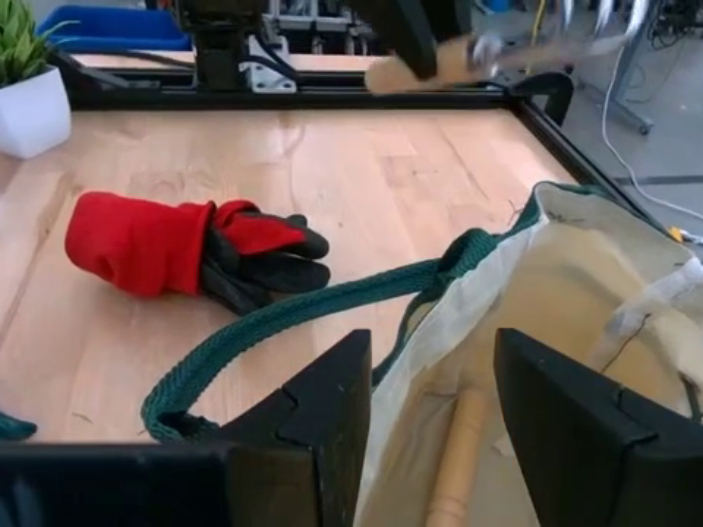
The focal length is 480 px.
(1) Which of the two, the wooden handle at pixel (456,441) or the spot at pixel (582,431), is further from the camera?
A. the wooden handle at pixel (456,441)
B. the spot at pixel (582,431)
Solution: A
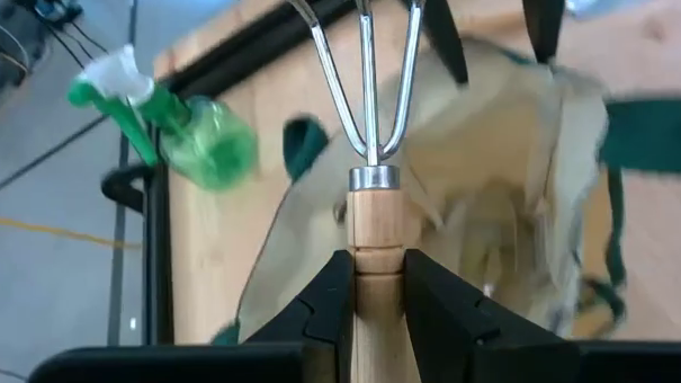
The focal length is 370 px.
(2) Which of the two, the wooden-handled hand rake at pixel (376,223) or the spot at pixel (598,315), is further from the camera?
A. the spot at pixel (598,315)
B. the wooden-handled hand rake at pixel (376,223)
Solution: A
